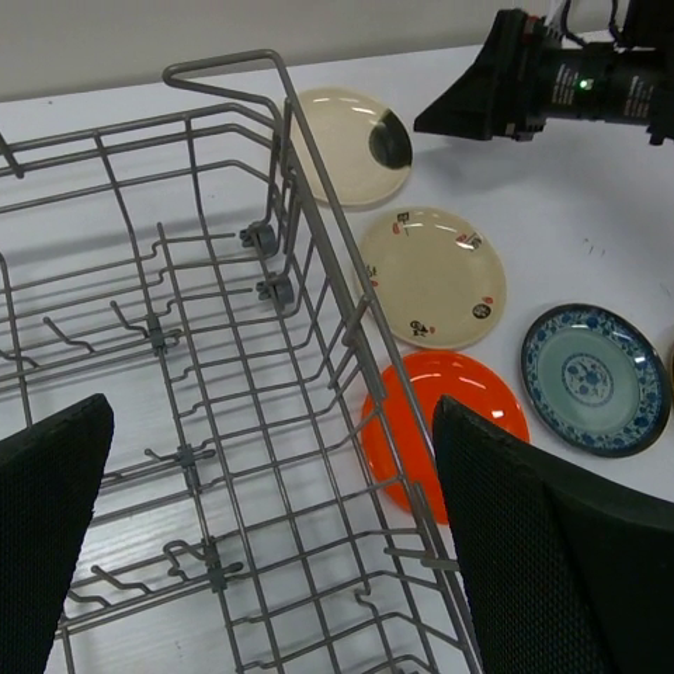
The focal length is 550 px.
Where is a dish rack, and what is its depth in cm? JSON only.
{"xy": [155, 263], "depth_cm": 51.1}
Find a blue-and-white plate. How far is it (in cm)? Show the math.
Pixel: (594, 375)
Endpoints: (536, 321), (654, 440)
Span in the image = sqrt((654 - 536)**2 + (440 - 321)**2) = 168 px
True span ~ 15.0 cm
Depth = focal length * true span / span in the image = 550 * 15.0 / 168 = 49.1 cm
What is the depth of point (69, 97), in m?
0.562
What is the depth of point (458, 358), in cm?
50.3
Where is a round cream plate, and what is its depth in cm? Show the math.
Pixel: (435, 270)
Endpoints: (409, 210), (467, 344)
Span in the image = sqrt((467 - 409)**2 + (344 - 210)**2) = 146 px
True span ~ 15.1 cm
Depth = focal length * true span / span in the image = 550 * 15.1 / 146 = 56.9 cm
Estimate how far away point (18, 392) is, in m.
0.450
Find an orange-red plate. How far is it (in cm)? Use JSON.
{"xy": [438, 372], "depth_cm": 49.9}
